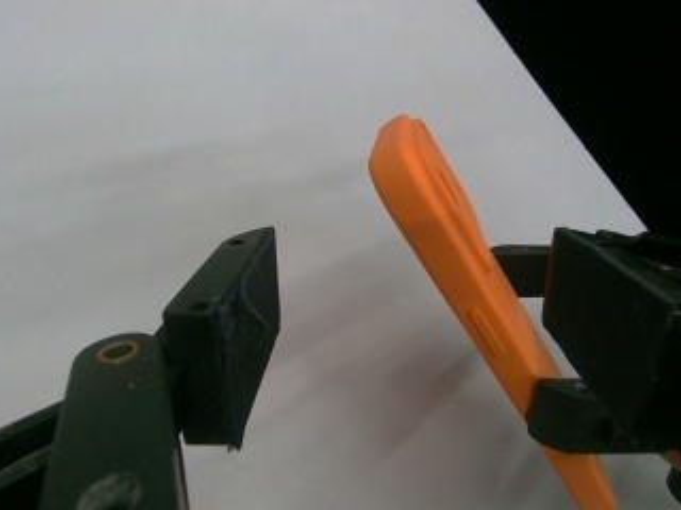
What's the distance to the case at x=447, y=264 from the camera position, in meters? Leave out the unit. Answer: 0.121
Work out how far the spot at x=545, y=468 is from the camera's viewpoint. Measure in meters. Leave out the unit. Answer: 0.255
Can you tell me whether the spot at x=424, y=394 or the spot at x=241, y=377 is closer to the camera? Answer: spot at x=241, y=377
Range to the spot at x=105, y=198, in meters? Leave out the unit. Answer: 0.209
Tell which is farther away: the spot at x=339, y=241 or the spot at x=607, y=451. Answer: spot at x=339, y=241
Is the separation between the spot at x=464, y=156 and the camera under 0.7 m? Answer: yep
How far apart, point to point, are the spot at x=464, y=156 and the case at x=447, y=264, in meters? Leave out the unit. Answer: 0.250
